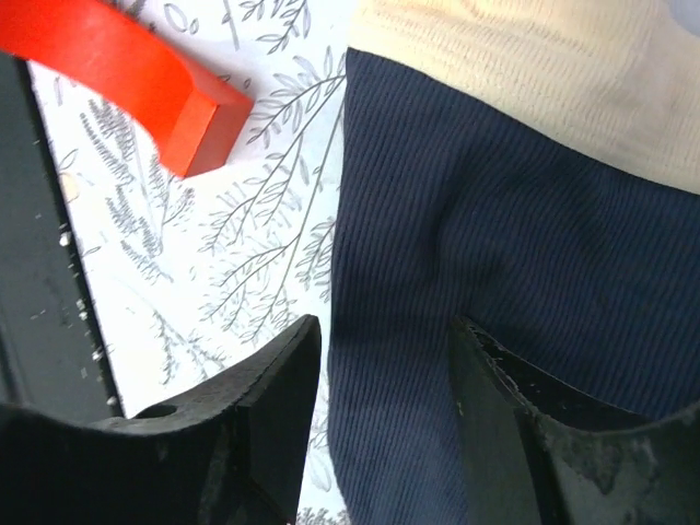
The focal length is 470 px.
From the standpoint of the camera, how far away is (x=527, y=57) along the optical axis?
121mm

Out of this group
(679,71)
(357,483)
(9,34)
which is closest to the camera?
(679,71)

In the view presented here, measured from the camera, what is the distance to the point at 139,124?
0.154m

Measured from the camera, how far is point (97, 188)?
176 mm

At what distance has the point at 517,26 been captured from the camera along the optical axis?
0.396 ft

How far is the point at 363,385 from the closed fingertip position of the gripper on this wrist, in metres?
0.022

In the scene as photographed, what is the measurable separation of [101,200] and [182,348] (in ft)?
0.205

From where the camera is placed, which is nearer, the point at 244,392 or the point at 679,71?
the point at 244,392

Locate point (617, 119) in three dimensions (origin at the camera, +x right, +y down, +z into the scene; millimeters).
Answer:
(70, -38, 119)

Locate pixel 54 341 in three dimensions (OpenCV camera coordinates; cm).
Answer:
(-12.3, 3.3, 20.5)

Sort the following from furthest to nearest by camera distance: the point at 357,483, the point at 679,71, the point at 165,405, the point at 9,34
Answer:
the point at 357,483 > the point at 9,34 > the point at 679,71 > the point at 165,405

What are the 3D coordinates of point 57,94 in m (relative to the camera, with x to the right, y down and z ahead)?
(-0.099, -0.057, 0.167)

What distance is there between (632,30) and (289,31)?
9.4cm

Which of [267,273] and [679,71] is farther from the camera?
[267,273]

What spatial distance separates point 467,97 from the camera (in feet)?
0.417

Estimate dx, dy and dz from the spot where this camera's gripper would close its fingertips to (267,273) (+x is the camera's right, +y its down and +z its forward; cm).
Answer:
(-4.0, -1.6, 2.3)

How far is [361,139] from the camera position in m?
0.136

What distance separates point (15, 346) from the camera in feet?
0.688

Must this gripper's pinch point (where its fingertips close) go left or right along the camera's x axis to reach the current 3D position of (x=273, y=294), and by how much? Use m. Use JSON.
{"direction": "left", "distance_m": 0.038}

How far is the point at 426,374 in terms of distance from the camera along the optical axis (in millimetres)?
150

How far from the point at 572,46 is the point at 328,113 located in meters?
0.071

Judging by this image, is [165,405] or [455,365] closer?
[165,405]

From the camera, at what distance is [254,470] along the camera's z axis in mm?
79

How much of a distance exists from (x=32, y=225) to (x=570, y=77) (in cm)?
19.3

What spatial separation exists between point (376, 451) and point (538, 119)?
0.117 meters

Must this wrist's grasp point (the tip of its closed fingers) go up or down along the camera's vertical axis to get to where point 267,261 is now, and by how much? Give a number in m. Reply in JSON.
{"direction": "up", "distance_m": 0.020}

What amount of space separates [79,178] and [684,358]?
0.203m
